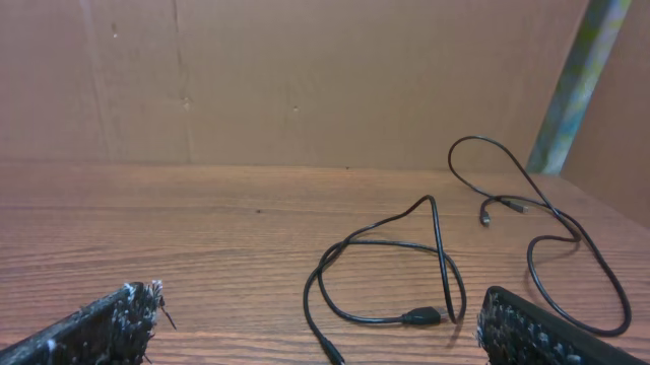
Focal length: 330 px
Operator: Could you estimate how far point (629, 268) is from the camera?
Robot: approximately 405 millimetres
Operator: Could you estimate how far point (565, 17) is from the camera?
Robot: approximately 546 millimetres
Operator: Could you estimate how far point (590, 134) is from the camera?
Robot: approximately 605 millimetres
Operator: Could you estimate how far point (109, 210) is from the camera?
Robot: approximately 460 millimetres
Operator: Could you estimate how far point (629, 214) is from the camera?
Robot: approximately 524 millimetres
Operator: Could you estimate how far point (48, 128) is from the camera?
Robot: approximately 579 millimetres
